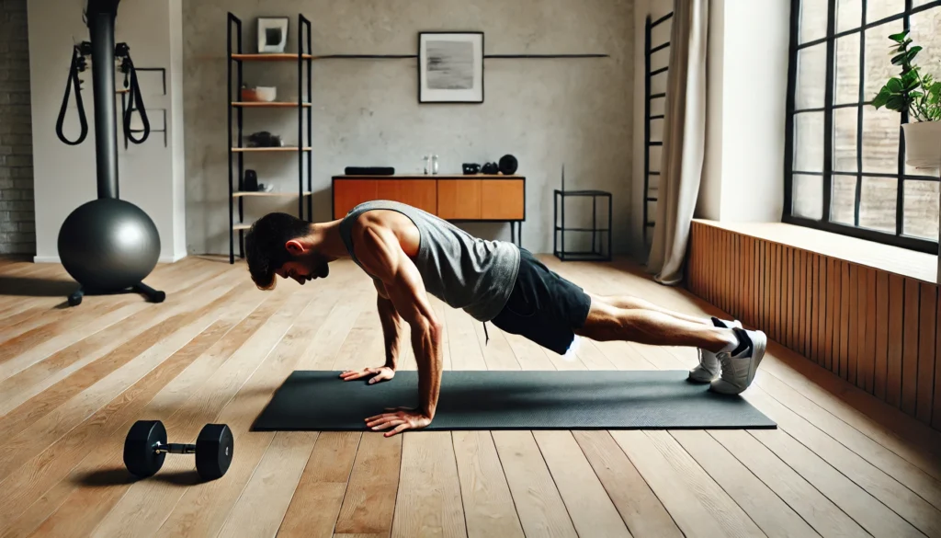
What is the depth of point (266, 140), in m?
7.000
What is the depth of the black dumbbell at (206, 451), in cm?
224.4
